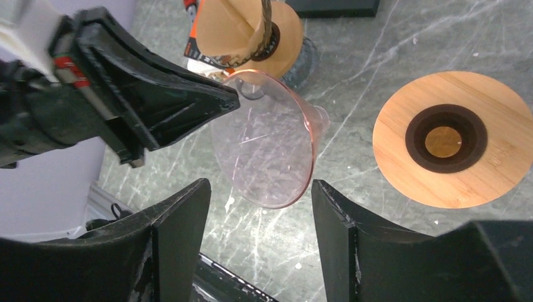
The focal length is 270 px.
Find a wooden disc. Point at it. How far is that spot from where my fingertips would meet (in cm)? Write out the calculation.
Where the fingertips would meet: pixel (260, 184), depth ≈ 14.9 cm
Wooden disc: pixel (452, 138), depth ≈ 25.2 cm
Ahead = object depth - fingertip depth = 25.2 - 14.9 = 10.3 cm
Right of the fingertips ≈ 17.5 cm
Down from the fingertips ≈ -2.9 cm
Distance = √(ahead² + right² + down²) = √(10.3² + 17.5² + (-2.9)²) = 20.5 cm
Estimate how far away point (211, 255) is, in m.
0.55
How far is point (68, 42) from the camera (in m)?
0.16
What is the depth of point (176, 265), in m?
0.10
